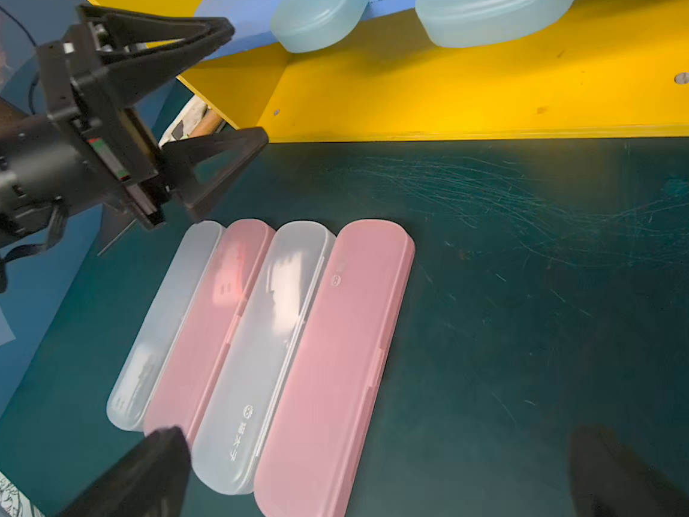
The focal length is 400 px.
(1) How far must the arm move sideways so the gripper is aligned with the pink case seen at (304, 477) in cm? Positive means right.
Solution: -4.5
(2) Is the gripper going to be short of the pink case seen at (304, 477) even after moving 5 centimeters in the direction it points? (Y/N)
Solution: Y
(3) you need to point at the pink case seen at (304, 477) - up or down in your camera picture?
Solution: down
